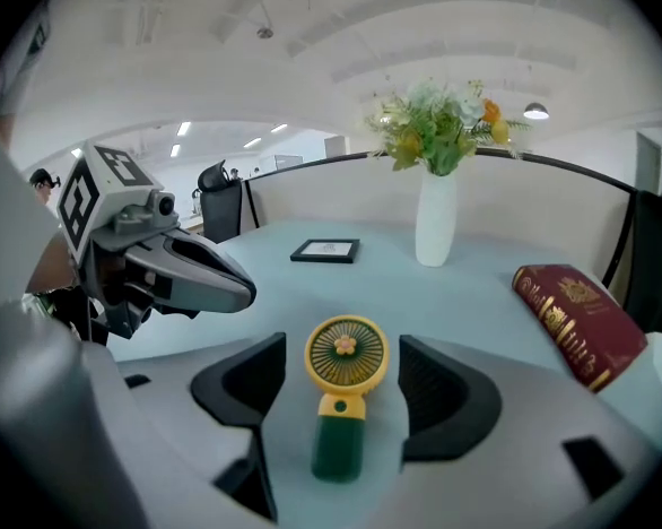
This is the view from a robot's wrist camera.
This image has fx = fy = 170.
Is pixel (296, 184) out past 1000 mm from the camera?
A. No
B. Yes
A. No
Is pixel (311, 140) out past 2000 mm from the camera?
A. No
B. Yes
B. Yes
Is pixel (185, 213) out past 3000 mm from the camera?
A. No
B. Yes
B. Yes
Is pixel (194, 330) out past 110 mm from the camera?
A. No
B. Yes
B. Yes
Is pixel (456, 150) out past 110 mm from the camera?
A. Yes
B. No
A. Yes
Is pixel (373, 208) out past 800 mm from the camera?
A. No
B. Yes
A. No
